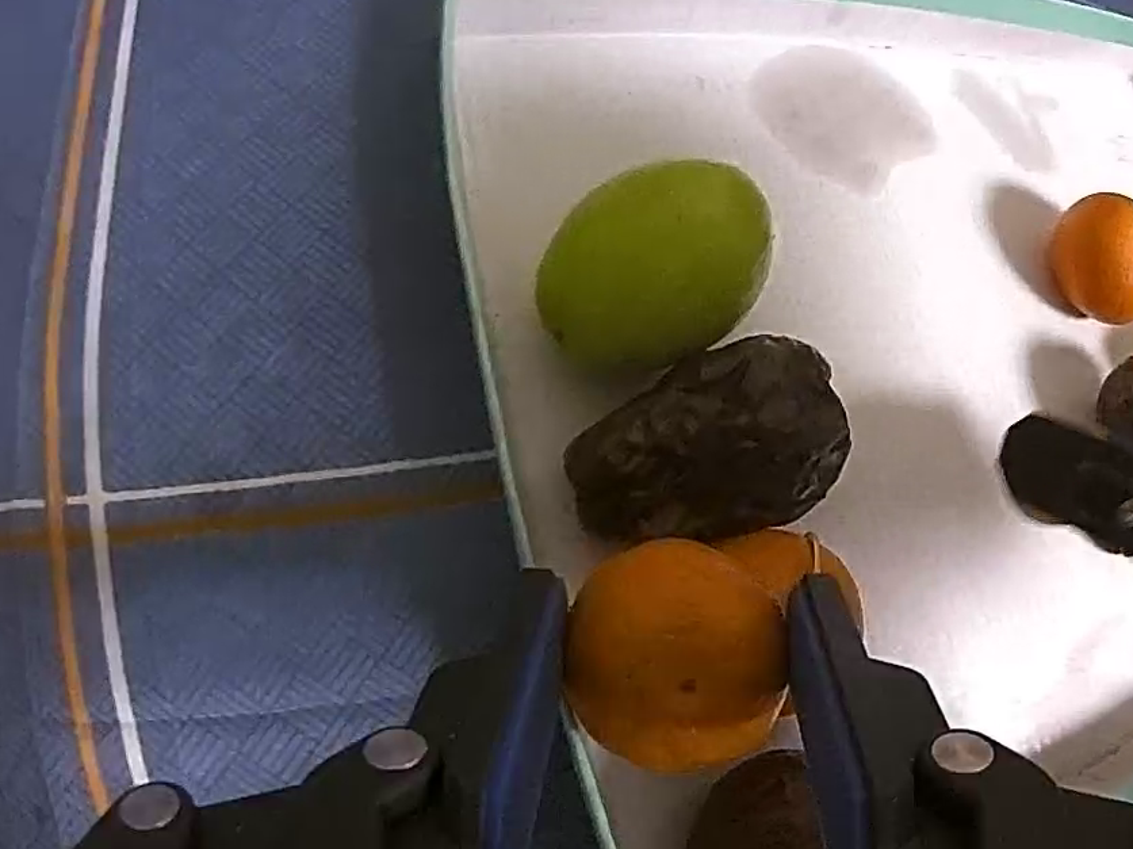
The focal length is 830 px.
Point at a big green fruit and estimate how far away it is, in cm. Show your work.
Location: (649, 272)
Edge pixels: (538, 314), (769, 215)
Size in the image = √((769 - 538)² + (314 - 215)²) = 251 px
True size ≈ 4.9 cm
Distance from the camera = focal length · true size / size in the image = 830 · 4.9 / 251 = 16.2 cm
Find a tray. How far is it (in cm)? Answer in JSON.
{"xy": [911, 119], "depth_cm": 23.3}
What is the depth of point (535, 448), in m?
0.166
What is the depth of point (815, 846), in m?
0.130
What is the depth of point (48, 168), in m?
0.150
